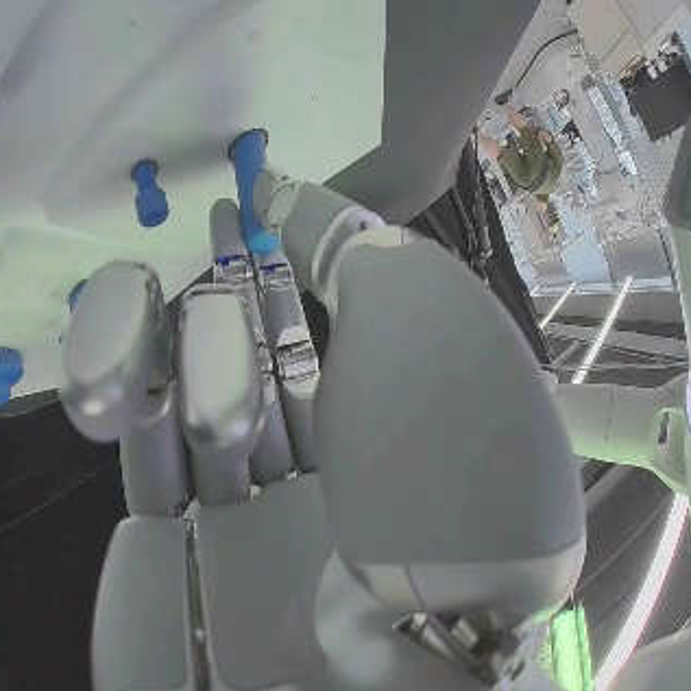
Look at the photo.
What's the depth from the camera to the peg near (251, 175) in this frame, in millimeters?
Somewhere near 118 mm.

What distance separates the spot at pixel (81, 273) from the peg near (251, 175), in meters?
Looks like 0.112 m.

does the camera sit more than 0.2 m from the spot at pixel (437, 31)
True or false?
False

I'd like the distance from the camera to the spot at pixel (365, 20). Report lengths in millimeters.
Maybe 98 mm.

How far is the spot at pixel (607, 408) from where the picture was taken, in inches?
Maybe 12.4 in.

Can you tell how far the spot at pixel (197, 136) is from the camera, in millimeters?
I'd say 103 mm.

